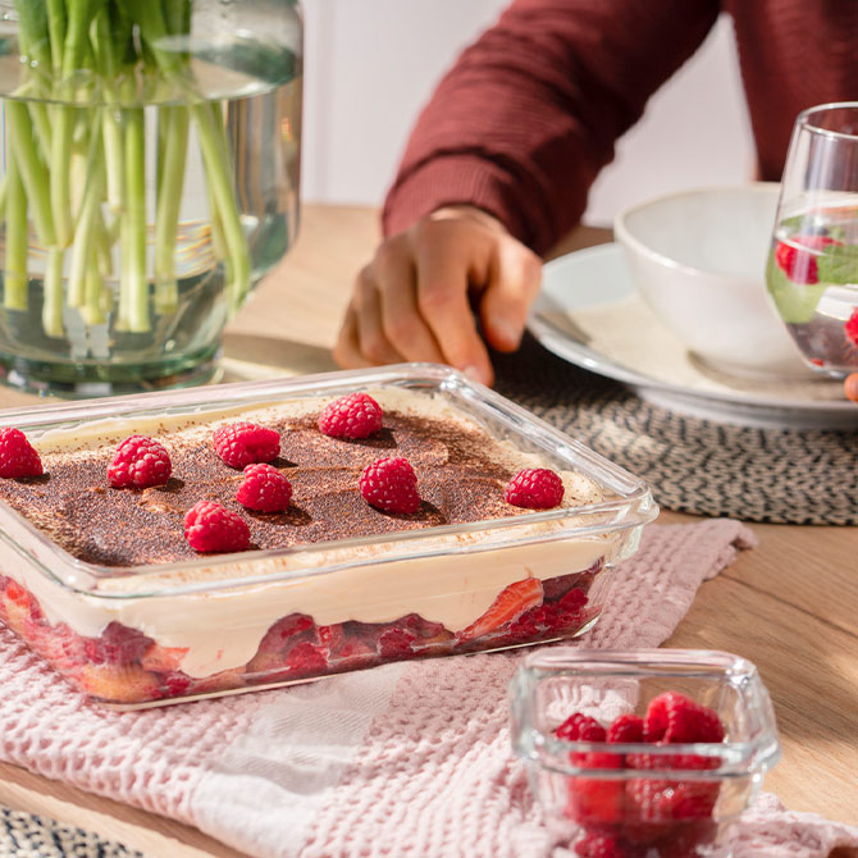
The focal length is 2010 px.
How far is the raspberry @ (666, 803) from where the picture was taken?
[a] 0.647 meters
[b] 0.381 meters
a
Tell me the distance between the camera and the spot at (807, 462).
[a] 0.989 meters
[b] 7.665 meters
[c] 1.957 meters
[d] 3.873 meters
a
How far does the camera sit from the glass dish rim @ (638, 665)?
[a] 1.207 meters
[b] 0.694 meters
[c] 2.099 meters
b
